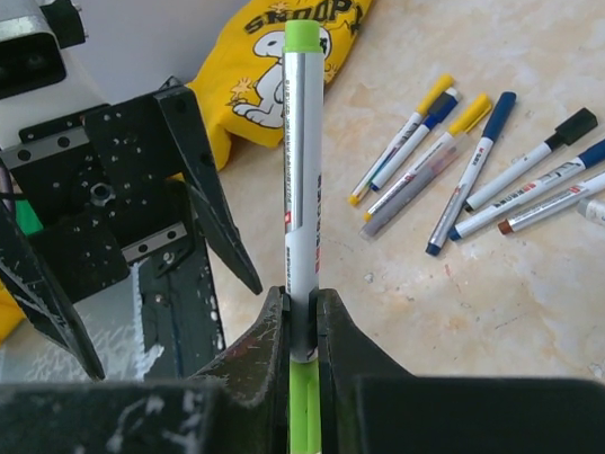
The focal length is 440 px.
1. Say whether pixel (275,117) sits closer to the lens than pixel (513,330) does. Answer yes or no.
no
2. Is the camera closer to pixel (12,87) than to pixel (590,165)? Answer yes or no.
yes
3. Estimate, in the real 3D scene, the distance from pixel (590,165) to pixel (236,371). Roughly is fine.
292 mm
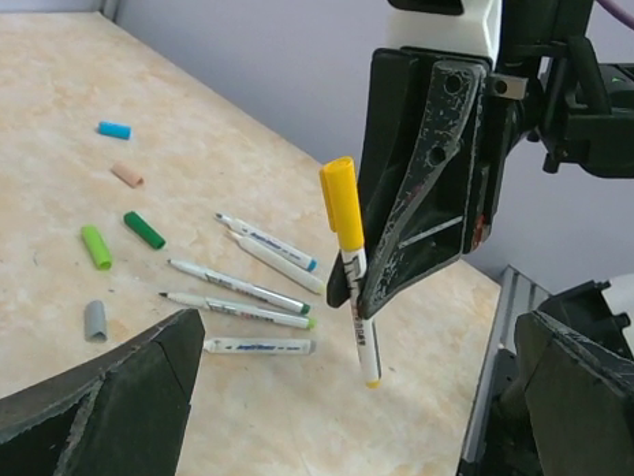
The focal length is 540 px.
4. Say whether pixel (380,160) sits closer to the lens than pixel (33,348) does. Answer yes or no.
yes
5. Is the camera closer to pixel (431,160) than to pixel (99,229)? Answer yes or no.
yes
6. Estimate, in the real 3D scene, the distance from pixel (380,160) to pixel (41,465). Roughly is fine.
207 mm
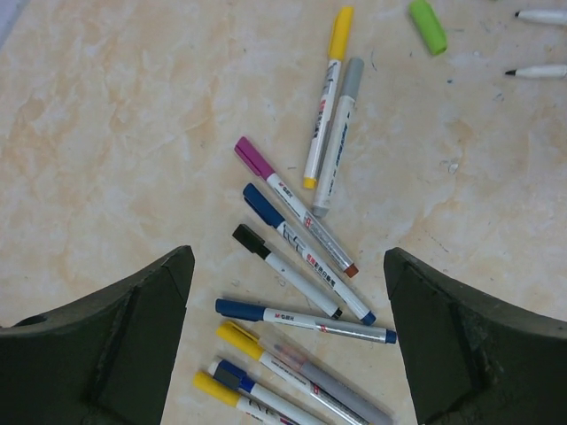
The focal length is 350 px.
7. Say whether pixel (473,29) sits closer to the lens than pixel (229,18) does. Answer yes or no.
yes
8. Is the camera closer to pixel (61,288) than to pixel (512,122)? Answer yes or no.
no
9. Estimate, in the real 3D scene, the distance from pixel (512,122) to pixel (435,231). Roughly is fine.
92 mm
